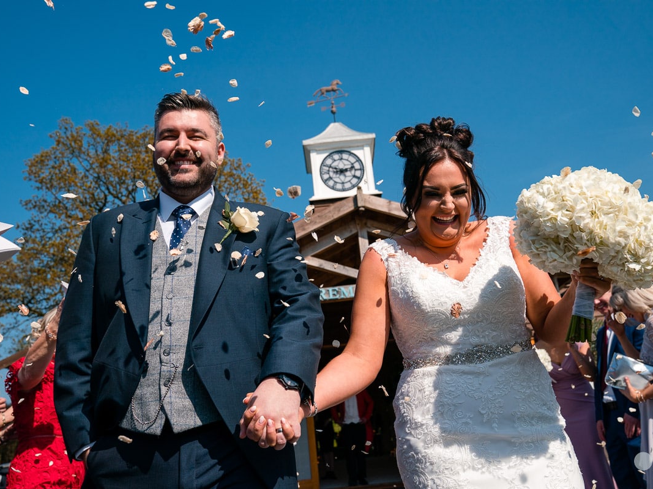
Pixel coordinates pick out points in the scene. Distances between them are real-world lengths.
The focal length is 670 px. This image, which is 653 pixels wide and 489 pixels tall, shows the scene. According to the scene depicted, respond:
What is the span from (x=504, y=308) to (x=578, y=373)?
179 inches

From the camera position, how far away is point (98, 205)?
79.7 ft

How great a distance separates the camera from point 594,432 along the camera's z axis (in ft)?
22.4

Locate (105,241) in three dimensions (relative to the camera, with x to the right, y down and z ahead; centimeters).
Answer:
(-91, -1, 279)

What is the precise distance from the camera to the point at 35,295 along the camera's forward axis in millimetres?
23902

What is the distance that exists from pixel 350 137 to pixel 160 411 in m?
24.2

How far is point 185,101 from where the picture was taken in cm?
287

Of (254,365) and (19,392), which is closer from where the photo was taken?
(254,365)

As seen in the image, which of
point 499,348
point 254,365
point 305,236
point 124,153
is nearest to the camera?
point 254,365

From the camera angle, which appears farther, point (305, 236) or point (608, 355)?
point (305, 236)

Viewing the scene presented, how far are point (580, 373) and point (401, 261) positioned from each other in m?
4.63

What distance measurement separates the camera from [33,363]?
13.6 feet

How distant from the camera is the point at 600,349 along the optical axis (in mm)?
6641

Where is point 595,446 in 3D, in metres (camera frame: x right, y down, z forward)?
(2.67, 2.00, 6.67)

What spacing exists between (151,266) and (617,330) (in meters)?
4.69

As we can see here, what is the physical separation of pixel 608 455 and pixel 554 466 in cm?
428

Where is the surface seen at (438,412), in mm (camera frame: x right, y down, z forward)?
(489, 737, 2945)

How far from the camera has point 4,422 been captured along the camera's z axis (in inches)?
186

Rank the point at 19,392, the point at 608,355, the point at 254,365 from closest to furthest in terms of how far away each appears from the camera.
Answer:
the point at 254,365, the point at 19,392, the point at 608,355

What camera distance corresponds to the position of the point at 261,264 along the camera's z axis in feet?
8.92

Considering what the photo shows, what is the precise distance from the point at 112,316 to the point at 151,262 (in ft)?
0.84

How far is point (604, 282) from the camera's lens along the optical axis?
106 inches

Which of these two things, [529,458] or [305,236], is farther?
[305,236]
